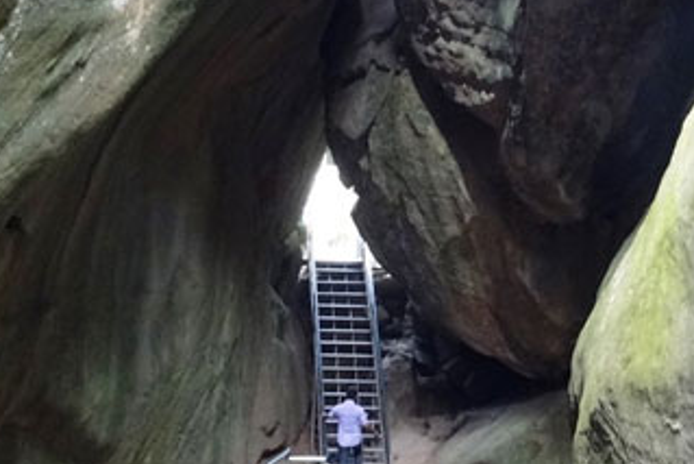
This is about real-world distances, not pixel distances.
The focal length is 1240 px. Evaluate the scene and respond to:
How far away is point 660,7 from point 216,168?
5.88 meters

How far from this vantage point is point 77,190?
11.9 meters

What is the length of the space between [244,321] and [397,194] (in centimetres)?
293

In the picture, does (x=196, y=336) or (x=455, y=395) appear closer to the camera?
(x=196, y=336)

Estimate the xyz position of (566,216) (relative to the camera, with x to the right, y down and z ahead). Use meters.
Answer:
(2.66, -0.18, 14.99)

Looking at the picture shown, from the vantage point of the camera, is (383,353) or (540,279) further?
(383,353)

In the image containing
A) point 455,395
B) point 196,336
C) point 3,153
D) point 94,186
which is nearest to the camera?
point 3,153

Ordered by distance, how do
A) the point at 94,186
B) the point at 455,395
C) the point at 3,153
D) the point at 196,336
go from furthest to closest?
1. the point at 455,395
2. the point at 196,336
3. the point at 94,186
4. the point at 3,153

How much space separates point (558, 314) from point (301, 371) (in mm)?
5107

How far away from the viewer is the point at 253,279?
58.5 ft

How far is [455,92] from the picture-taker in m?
14.9

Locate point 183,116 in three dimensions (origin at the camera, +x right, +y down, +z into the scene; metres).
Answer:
(-1.86, -1.31, 14.20)

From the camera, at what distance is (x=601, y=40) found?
45.0 feet

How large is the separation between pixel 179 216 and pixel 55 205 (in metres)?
3.83

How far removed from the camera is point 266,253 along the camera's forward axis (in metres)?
18.6

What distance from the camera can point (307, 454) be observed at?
1868cm

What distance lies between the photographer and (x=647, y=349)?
27.2 feet

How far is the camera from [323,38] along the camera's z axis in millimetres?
17471

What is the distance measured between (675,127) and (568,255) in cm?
219

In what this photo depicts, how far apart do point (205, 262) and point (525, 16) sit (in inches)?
202

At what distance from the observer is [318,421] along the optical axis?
1886 centimetres

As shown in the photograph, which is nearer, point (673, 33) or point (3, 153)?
point (3, 153)

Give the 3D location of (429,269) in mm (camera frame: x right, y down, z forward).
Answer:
(1087, 490, 16259)
